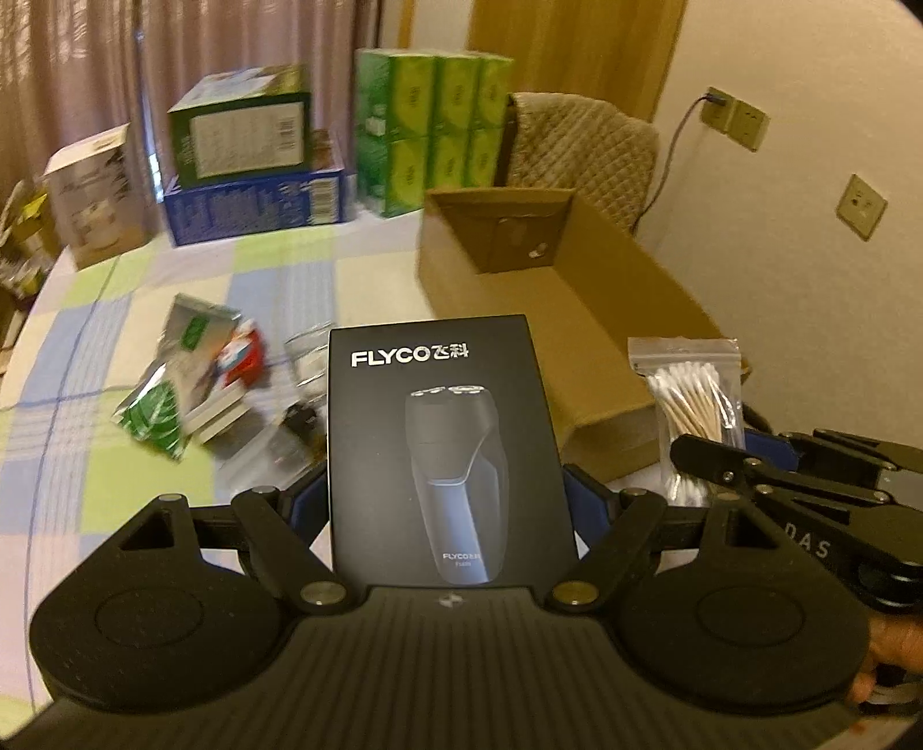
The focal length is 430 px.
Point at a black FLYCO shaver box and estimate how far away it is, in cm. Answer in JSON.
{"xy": [439, 445], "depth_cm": 14.0}
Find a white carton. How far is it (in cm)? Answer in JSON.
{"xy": [98, 197], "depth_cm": 43.9}
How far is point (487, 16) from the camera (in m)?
0.592
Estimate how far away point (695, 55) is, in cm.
66.7
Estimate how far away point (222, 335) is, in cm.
42.7
